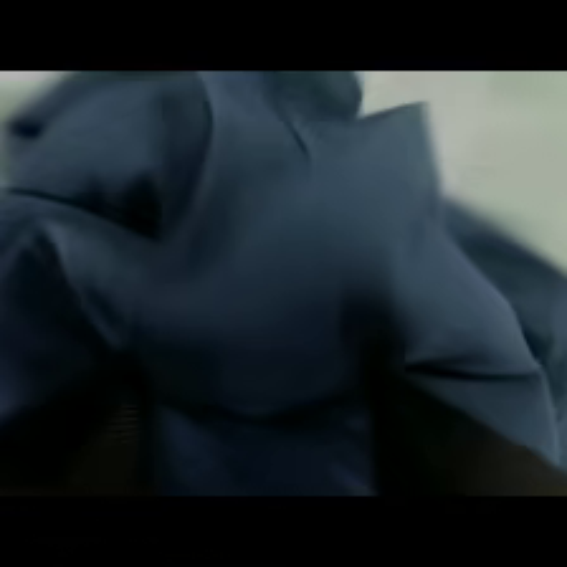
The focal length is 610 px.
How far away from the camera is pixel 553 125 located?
0.20 metres

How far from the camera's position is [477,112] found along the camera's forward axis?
0.658 feet
